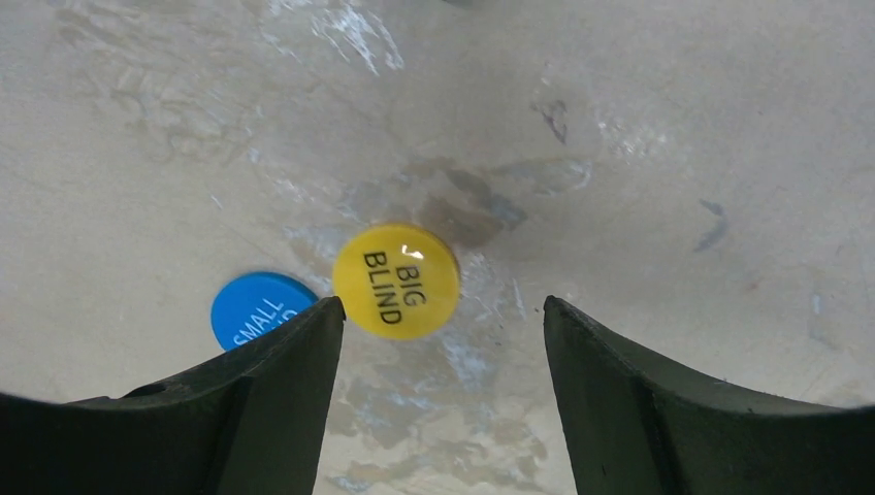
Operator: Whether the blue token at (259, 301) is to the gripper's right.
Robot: Nope.
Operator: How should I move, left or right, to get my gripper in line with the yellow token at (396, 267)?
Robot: left
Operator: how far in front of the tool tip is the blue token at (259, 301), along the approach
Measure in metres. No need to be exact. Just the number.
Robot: 0.03
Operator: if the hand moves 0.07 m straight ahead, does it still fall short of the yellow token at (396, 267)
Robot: Nope.
